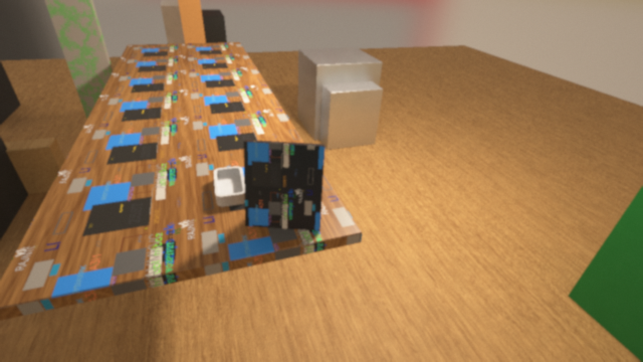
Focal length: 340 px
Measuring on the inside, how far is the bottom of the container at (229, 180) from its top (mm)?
22 mm.

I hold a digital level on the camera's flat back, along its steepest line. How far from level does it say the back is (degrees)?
57 deg.

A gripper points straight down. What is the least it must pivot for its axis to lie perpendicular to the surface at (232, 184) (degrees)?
0 deg.

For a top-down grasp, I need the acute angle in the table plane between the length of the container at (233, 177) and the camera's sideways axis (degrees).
73 deg.

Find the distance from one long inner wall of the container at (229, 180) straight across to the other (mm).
55 mm.

